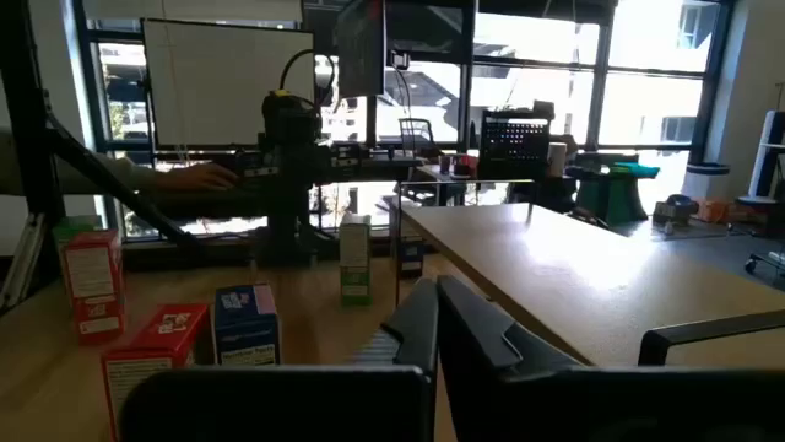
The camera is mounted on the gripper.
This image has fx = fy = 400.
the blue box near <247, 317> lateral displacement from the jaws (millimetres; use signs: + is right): -120
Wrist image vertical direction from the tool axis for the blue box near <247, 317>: down
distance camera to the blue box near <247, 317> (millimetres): 286
